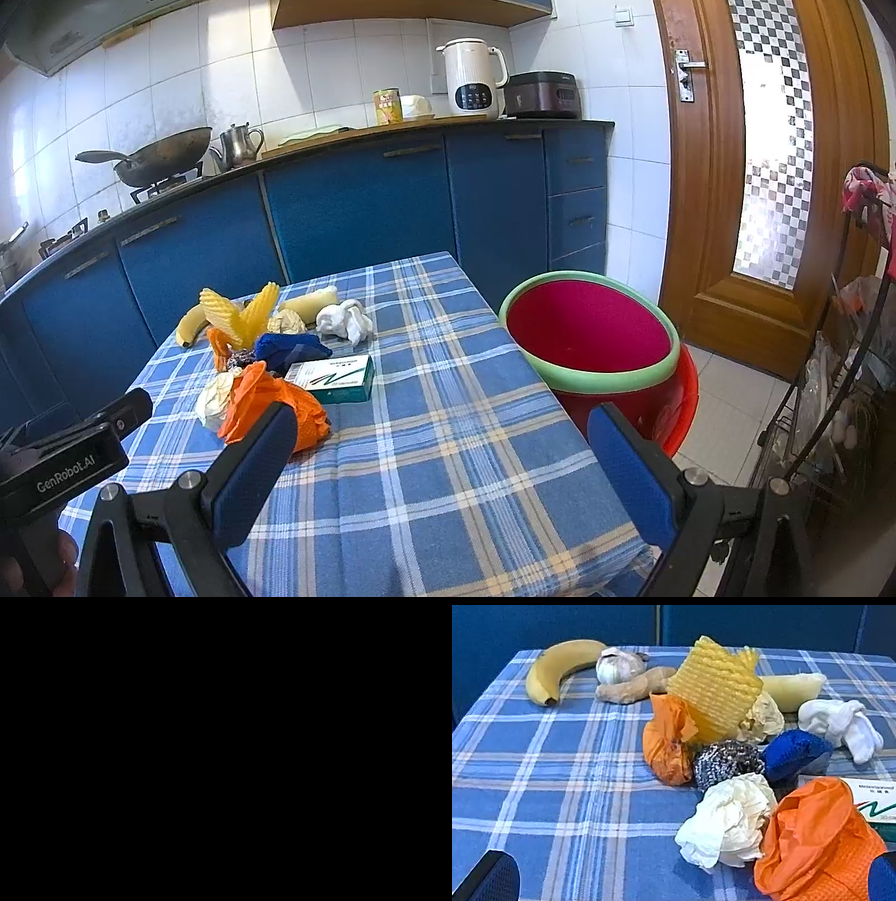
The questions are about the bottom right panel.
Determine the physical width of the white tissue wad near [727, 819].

4.1 centimeters

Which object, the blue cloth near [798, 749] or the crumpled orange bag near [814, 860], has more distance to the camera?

the blue cloth

